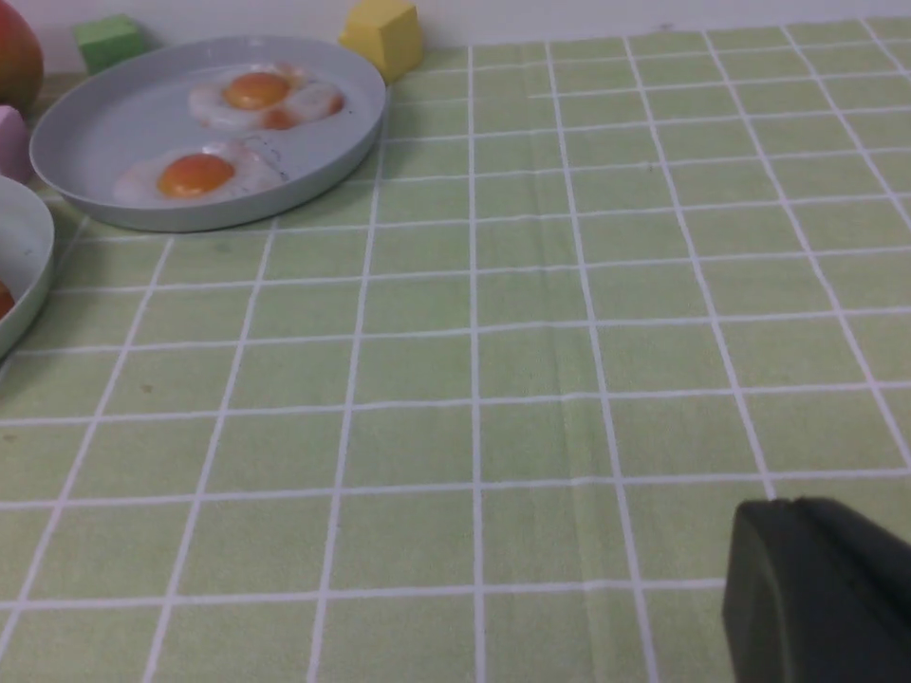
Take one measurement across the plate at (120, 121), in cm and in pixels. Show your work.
Actual span ≈ 18.2 cm
Opposite edges: (35, 168), (386, 101)
Apparent span = √((386 - 35)² + (168 - 101)²) = 357 px
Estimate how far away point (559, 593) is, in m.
0.260
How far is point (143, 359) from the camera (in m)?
0.351
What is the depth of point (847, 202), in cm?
39.3
